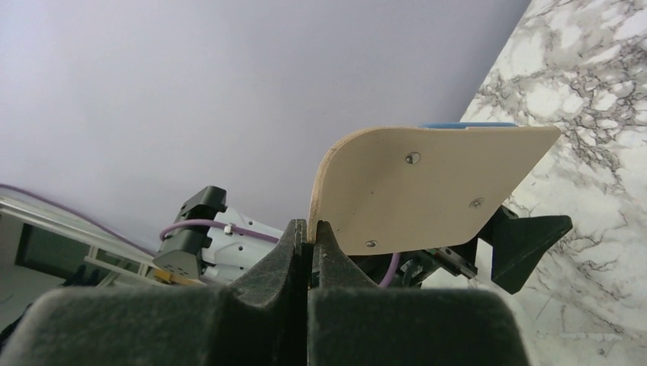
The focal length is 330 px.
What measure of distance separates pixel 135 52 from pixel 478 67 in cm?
69.8

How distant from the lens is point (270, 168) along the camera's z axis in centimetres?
74.6

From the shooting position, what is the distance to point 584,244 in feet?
1.086

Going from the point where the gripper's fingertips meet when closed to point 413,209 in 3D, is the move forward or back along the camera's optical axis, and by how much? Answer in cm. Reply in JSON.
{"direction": "forward", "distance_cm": 2.3}

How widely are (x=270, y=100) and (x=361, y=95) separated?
0.192 meters

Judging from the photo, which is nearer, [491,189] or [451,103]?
[491,189]

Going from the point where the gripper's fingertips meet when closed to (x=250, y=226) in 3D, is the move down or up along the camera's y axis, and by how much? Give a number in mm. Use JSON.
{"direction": "down", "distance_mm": 31}

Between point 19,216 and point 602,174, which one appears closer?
point 602,174

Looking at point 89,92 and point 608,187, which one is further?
point 89,92

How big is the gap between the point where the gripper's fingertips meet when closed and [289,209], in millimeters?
642

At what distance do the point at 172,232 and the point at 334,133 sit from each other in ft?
1.359

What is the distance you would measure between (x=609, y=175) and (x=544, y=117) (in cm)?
14.5

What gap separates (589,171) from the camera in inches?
14.04

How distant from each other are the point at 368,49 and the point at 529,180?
1.321 feet

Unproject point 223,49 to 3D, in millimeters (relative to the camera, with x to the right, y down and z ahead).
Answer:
(-204, -271, 656)

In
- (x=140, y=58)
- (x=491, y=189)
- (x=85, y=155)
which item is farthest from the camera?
(x=85, y=155)

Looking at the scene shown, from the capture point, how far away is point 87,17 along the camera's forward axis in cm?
62.8

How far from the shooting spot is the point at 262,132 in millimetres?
717

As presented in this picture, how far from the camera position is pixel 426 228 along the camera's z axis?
18.7 centimetres

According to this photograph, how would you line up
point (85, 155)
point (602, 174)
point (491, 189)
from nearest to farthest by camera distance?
1. point (491, 189)
2. point (602, 174)
3. point (85, 155)

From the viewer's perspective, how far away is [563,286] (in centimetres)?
33.4

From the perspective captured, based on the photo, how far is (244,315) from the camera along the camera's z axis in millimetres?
42

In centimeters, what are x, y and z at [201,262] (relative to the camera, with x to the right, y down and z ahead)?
(-14.7, 9.2, 39.1)

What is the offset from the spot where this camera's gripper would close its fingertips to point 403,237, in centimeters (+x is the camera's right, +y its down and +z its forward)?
(4.9, 1.1, 3.8)

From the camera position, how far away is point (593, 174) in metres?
0.350

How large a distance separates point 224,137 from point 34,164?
0.420 m

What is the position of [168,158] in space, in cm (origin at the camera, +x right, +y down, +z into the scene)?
(-34.4, -5.9, 72.5)
